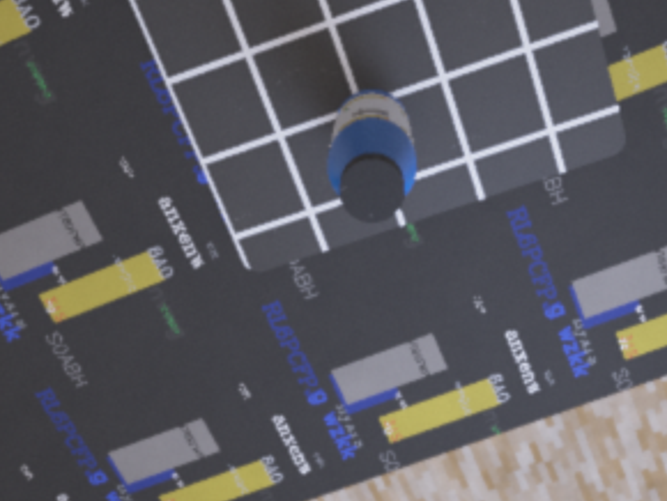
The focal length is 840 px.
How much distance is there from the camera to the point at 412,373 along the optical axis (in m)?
0.570

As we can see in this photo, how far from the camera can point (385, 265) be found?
543 millimetres

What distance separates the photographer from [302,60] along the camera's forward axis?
0.497 metres

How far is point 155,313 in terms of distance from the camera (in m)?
0.562

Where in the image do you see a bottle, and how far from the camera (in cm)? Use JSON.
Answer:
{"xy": [371, 155], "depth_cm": 38.1}

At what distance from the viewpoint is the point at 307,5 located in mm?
486

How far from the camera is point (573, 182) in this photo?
51.8 centimetres
